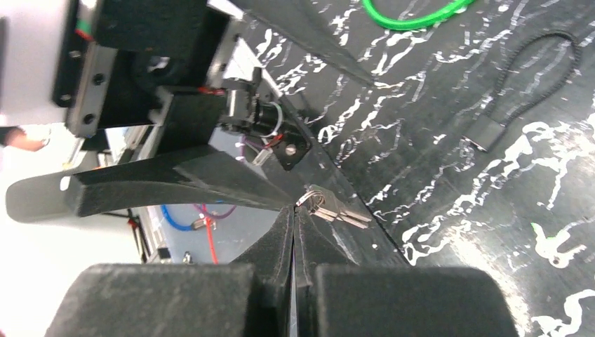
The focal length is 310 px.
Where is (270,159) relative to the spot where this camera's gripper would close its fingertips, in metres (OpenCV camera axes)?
(-0.044, -0.040, 0.421)

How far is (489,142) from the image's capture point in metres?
0.333

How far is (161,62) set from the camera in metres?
0.158

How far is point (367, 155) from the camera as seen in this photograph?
44.4 centimetres

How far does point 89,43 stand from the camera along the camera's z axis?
0.396 ft

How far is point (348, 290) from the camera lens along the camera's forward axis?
0.109ft

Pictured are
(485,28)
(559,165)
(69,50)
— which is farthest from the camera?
(485,28)

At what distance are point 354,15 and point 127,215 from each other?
2620mm

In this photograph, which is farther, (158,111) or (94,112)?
(158,111)

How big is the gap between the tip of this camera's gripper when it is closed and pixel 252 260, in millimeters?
69

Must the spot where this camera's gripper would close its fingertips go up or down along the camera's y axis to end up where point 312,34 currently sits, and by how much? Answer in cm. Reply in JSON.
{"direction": "up", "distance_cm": 8.2}

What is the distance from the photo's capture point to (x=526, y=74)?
0.331m

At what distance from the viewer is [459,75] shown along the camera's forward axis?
37.4 centimetres

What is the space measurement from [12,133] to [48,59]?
145.7 cm

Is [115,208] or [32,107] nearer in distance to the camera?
[32,107]

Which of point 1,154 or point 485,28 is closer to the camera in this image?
point 485,28

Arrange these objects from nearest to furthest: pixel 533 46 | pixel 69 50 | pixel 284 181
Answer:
pixel 69 50
pixel 533 46
pixel 284 181

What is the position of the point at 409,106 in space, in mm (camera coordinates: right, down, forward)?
(151, -88, 412)

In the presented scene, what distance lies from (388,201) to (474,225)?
0.107m

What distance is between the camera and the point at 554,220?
30.6 cm

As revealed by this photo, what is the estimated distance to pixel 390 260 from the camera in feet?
1.350

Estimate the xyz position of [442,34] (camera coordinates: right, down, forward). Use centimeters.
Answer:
(18.7, -17.8, 39.2)

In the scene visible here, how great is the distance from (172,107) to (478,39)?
370 mm

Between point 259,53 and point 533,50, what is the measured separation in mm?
457

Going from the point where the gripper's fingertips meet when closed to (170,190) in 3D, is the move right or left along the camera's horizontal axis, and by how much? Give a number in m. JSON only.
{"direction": "left", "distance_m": 0.061}

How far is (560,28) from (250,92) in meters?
0.380

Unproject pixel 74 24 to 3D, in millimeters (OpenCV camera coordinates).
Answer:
(-85, -56, 115)
